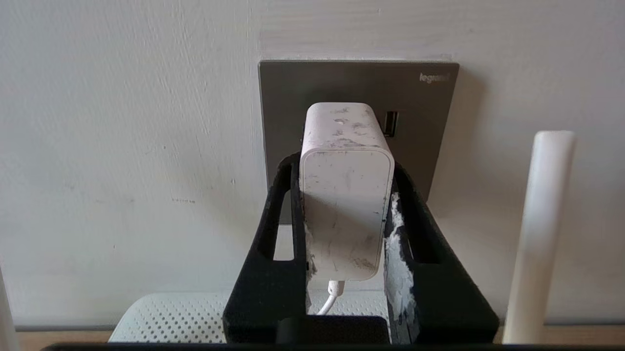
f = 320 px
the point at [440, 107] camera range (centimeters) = 14.4
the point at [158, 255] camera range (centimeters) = 19.8
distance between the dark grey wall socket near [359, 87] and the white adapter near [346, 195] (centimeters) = 6.2
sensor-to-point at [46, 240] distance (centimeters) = 19.1
